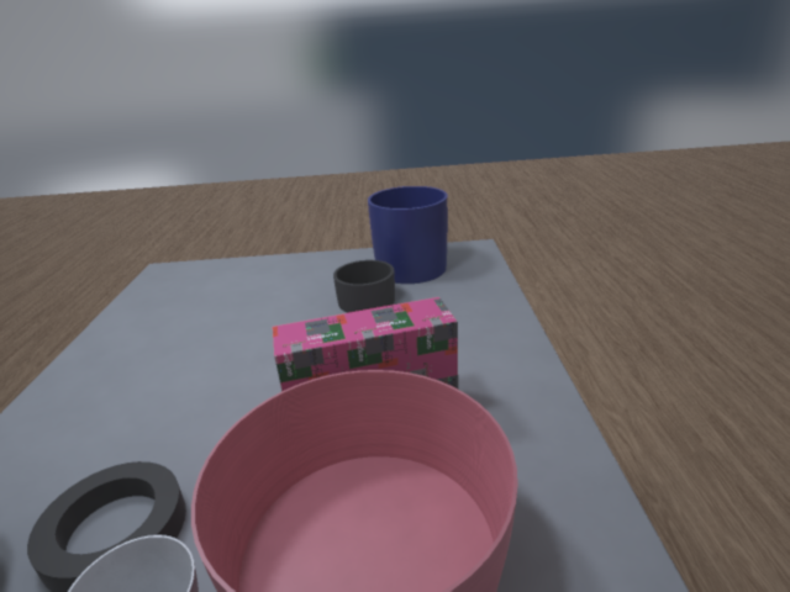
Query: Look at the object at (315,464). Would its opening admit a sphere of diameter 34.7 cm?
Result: No.
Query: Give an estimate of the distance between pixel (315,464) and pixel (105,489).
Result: About 18.8 cm.
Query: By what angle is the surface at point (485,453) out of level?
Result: About 85 deg.
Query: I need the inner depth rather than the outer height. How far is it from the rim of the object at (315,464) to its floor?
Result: About 9.3 cm.
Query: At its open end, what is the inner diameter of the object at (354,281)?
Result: About 8.2 cm.
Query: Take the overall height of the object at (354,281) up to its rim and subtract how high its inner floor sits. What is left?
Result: About 4.7 cm.
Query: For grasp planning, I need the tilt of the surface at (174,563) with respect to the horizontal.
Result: About 81 deg.
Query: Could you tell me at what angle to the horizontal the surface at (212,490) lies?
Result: About 86 deg.
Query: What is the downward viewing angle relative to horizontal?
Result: About 27 deg.
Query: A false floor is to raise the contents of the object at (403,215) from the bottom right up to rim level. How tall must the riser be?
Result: About 12.6 cm.
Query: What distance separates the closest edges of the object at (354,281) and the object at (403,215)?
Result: About 2.3 cm.
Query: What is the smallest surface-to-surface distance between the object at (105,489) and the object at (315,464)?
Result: About 5.9 cm.
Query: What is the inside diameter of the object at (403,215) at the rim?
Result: About 12.1 cm.
